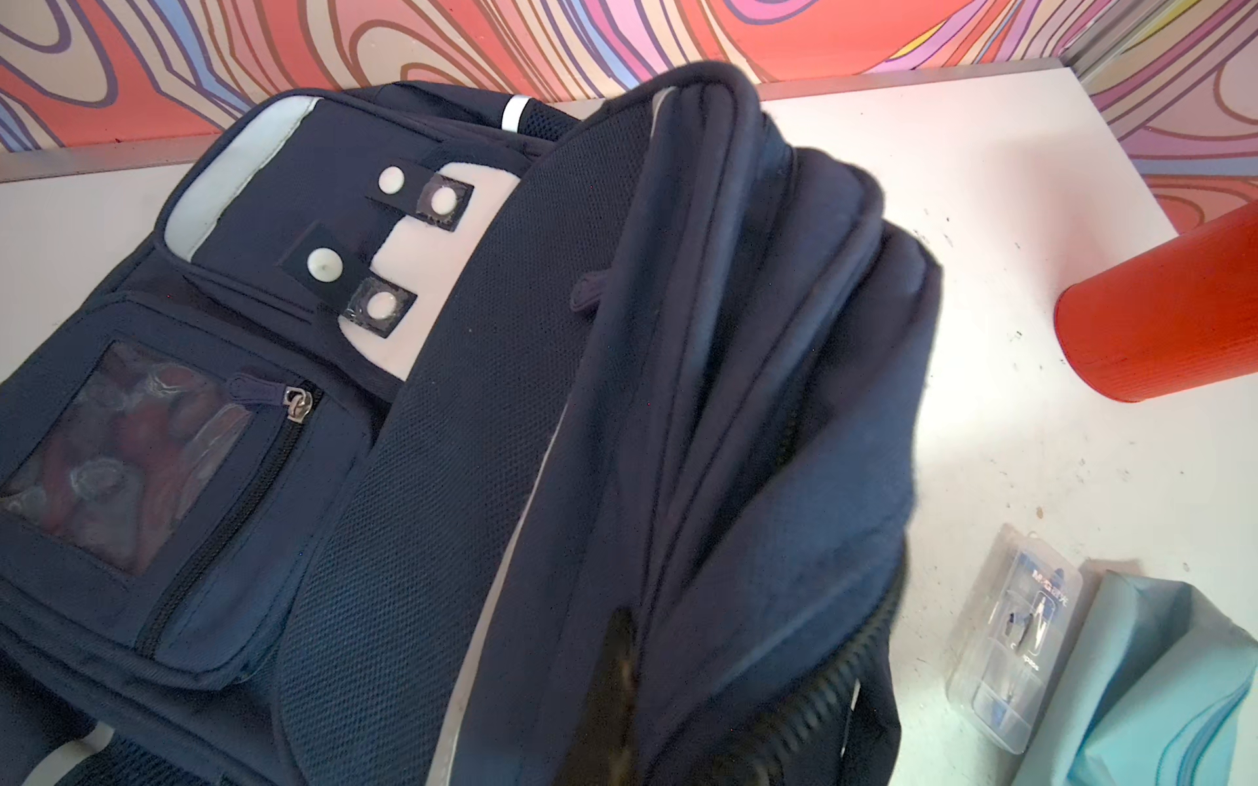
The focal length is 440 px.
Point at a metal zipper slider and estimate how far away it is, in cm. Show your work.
Position in the image: (246, 388)
Edge pixels: (227, 381), (312, 410)
Size in the image = √((312 - 227)² + (410 - 381)²) = 90 px
Actual size ≈ 4.3 cm
Depth = focal length · actual size / size in the image = 440 · 4.3 / 90 = 21.0 cm
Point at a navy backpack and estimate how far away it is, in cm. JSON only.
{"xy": [548, 484], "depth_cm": 12.2}
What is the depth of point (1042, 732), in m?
0.264
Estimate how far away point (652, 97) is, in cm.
13.9
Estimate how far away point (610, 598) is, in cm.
10.5
